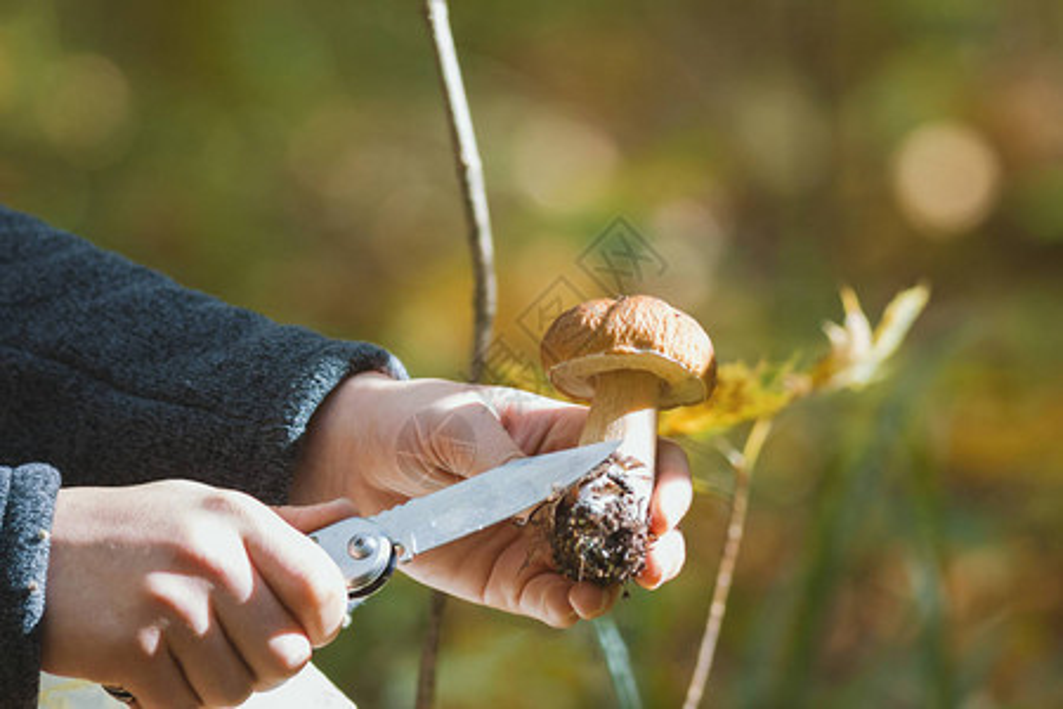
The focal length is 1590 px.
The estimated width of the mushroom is 4 cm.
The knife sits 44 cm from the camera.
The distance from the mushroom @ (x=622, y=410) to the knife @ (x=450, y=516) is 6 cm.
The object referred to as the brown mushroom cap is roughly 5 cm long.
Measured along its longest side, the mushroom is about 8 cm.
